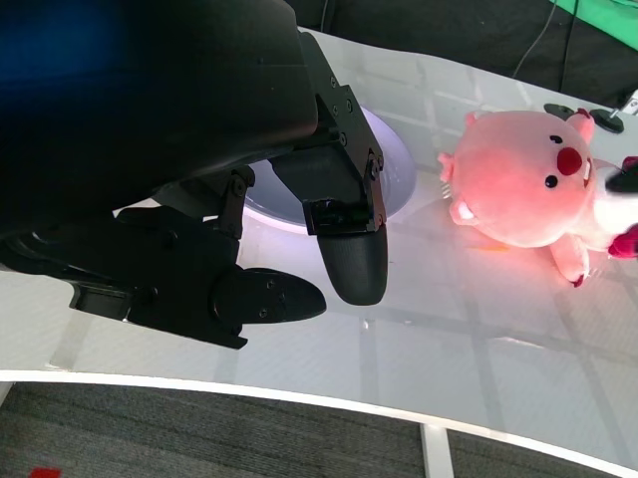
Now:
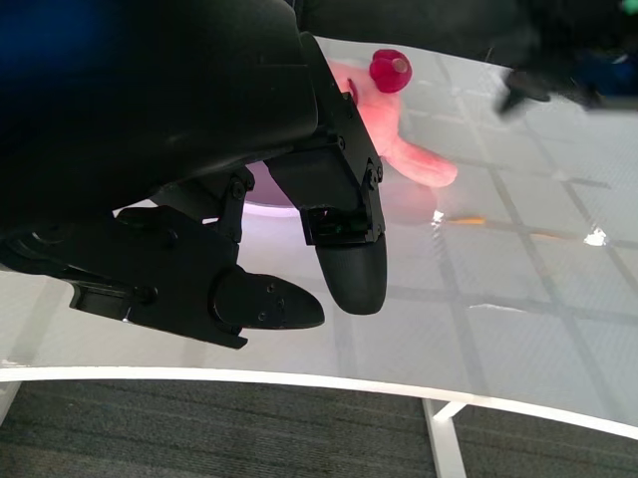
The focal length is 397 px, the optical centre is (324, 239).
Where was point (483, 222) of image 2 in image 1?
[507, 251]
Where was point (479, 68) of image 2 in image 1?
[511, 85]
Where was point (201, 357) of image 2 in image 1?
[232, 373]
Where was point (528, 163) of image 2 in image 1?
hidden
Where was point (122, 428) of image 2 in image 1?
[123, 408]
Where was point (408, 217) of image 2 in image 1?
[434, 241]
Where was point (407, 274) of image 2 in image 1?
[431, 301]
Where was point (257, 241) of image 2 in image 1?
[288, 257]
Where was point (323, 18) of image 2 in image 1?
[354, 15]
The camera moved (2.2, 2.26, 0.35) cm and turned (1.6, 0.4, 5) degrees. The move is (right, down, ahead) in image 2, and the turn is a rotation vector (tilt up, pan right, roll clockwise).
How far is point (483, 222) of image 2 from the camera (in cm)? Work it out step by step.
Same point in image 1: (507, 251)
Lens distortion: small
Corrected for the turn = (507, 251) rotated by (-1.6, -0.4, -5) degrees = (505, 246)
Disparity in y = 246 − 222 = 24 px
Pixels from centre = 246 − 239 = 7 px
Depth = (focal length × move down − pixels from centre × move ahead) / disparity = (397 × 2.26 − 7 × 0.35) / 24 = (897.22 − 2.45) / 24 = 894.77 / 24 = 37.3 cm
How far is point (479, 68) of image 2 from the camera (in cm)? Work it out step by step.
Same point in image 1: (511, 85)
Lens distortion: small
Corrected for the turn = (511, 85) rotated by (-1.6, -0.4, -5) degrees = (492, 83)
Disparity in y = 83 − 68 = 15 px
Pixels from centre = 83 − 239 = -156 px
Depth = (focal length × move down − pixels from centre × move ahead) / disparity = (397 × 2.26 − (-156) × 0.35) / 15 = (897.22 − (-54.6)) / 15 = 951.82 / 15 = 63.5 cm
